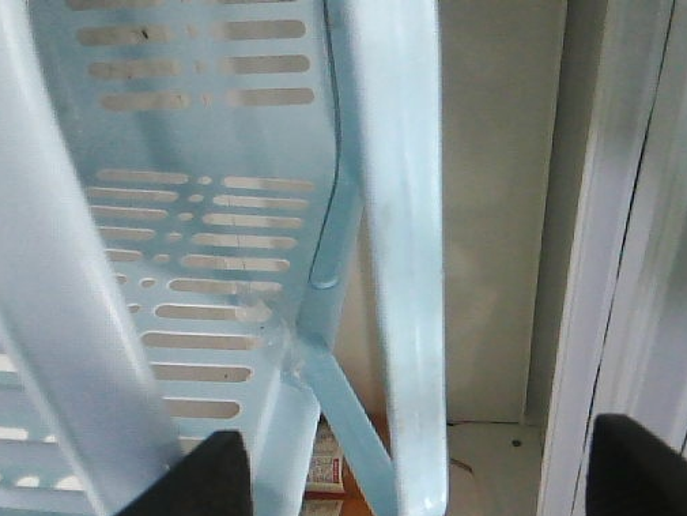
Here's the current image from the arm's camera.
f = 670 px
(1) How far is the pale blue basket handle near (64, 323) from the end of the gripper fingers, in mm? Roughly is fine.
Solution: Approximately 63 millimetres.
